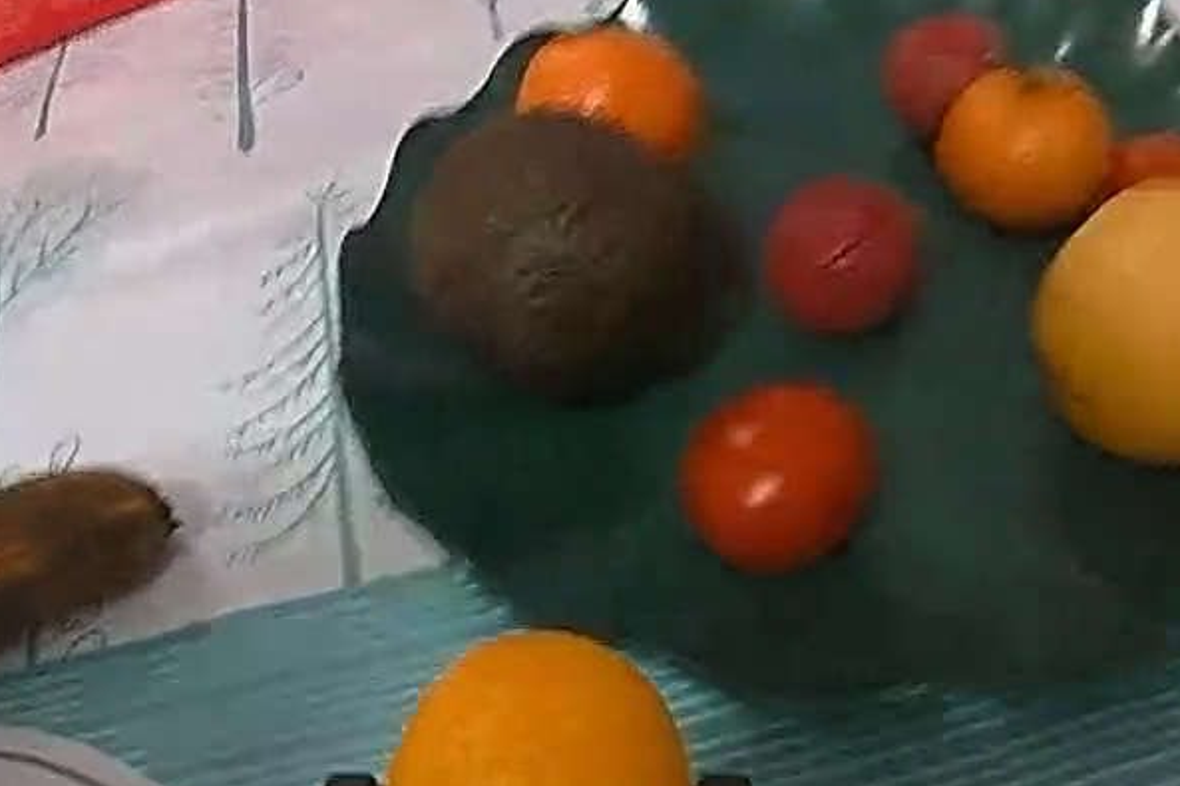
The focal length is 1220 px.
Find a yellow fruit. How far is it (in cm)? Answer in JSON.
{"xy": [534, 779], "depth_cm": 10.5}
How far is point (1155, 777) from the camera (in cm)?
18.8
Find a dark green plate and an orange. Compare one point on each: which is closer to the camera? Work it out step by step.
Dark green plate: at (1009, 554), depth ~ 21.4 cm
Orange: at (623, 78), depth ~ 27.3 cm
Compare the depths: 21.4 < 27.3
Answer: dark green plate
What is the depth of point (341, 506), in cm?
27.0
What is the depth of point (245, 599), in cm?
25.8
